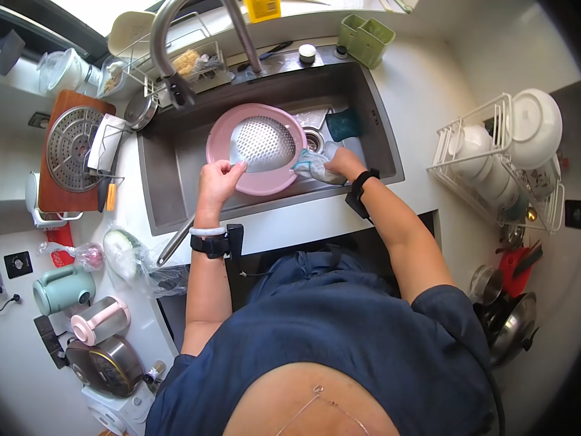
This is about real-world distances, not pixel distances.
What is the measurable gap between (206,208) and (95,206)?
458 millimetres

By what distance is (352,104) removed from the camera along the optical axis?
68.8cm

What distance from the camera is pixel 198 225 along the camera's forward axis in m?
0.350

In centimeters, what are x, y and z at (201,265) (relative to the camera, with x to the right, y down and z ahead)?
(-14.6, 8.0, 34.4)

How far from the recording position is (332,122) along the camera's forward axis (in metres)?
0.741

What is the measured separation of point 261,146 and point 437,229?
0.563 m

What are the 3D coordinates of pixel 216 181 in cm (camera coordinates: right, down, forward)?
(-12.5, -6.2, 35.9)

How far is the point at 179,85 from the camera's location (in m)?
0.302

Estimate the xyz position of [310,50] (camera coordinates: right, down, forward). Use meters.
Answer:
(0.066, -0.450, 0.479)

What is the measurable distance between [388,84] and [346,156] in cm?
32.7

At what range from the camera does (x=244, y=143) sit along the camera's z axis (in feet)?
1.386

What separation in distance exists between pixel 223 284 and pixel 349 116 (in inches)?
26.68

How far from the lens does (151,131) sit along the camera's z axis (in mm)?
592

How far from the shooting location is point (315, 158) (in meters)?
0.643

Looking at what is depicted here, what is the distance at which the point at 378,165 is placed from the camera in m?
0.613

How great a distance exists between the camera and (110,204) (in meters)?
0.519

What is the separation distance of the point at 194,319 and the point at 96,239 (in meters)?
0.613
